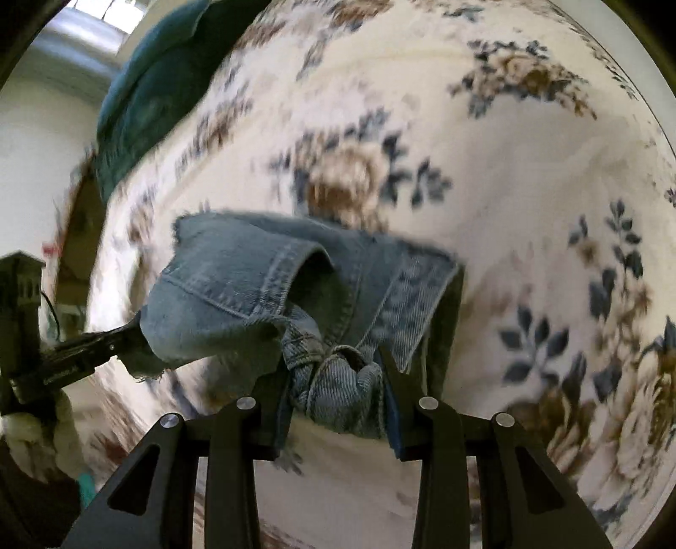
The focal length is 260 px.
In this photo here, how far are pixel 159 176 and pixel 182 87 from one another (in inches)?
12.18

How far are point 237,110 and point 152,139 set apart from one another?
0.479 metres

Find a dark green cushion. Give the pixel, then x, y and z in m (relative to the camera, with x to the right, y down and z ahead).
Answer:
(152,101), at (-0.566, -0.572, 0.493)

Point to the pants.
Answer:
(253, 278)

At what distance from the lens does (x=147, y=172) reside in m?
0.625

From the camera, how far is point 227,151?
0.423 meters

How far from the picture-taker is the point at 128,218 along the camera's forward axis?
622 millimetres

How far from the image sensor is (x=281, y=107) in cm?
34.2

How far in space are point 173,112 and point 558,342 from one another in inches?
38.66

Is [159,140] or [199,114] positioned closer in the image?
[199,114]

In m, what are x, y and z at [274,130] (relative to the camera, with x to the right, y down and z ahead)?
(-0.095, -0.242, 0.344)

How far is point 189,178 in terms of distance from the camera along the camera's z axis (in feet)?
1.523

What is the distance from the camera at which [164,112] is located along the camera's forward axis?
0.559m

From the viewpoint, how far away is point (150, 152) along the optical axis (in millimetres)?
663

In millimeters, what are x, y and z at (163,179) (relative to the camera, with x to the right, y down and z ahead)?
(-463, -287, 543)

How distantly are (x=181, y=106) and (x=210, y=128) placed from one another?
11.78 inches

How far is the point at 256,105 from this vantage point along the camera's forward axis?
40.1cm
